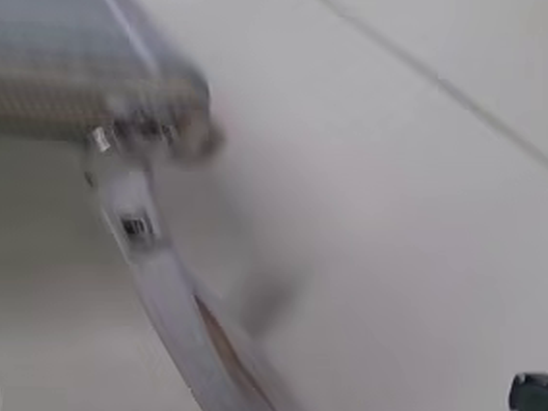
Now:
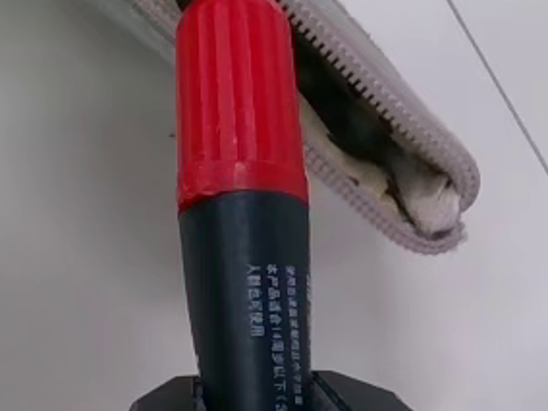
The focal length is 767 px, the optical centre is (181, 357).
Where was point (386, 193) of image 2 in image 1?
moved
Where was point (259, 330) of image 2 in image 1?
moved
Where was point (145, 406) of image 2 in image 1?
on the gripper
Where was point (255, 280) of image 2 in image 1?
moved
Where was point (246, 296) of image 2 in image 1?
moved
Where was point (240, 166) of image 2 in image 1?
moved
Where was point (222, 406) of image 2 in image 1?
on the gripper
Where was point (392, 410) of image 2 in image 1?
on the gripper
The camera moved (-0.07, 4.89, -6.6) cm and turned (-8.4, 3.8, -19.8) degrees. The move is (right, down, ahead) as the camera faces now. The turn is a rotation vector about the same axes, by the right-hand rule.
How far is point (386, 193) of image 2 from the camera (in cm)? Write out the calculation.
Same point in image 1: it moved, so can't triangulate
Estimated depth ≈ 13.0 cm
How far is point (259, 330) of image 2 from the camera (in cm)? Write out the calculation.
Same point in image 1: it moved, so can't triangulate
Estimated depth ≈ 8.8 cm
